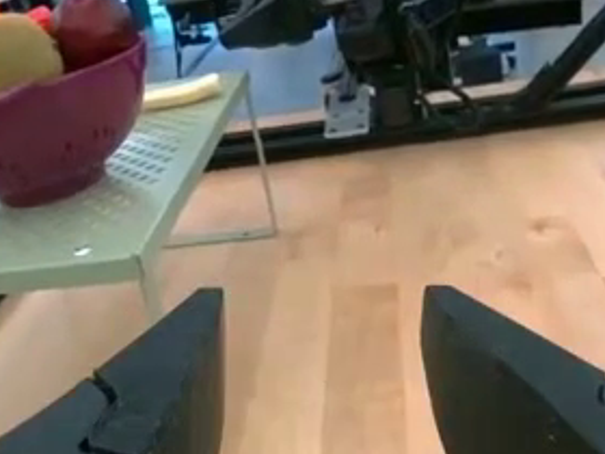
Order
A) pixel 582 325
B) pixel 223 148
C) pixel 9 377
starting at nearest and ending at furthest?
pixel 582 325 < pixel 9 377 < pixel 223 148

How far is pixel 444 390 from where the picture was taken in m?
0.098

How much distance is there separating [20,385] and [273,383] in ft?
0.620

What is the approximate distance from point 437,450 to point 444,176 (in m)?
0.357

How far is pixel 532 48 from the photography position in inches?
44.37

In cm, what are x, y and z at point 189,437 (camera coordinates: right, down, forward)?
(-1.3, 2.4, 7.9)

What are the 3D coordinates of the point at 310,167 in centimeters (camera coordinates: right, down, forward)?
(0.7, -6.6, 77.5)

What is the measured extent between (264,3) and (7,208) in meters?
0.305

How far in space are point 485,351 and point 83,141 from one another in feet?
1.003

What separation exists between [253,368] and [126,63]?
221 millimetres

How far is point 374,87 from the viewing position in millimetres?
785

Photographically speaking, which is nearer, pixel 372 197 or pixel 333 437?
pixel 333 437

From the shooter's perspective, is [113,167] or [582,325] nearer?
[113,167]

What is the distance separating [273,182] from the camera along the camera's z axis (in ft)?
2.478

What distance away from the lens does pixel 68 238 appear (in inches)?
13.05

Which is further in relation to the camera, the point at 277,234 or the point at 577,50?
the point at 577,50

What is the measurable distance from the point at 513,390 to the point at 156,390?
0.038 meters

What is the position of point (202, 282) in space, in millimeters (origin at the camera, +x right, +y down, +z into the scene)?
(-86, 46, 588)

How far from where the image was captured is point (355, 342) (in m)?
0.480

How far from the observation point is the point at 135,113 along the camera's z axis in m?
0.389

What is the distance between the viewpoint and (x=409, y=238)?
593 millimetres

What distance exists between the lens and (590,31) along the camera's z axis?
72.9 centimetres

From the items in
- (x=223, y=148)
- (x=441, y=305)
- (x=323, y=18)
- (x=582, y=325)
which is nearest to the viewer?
(x=441, y=305)
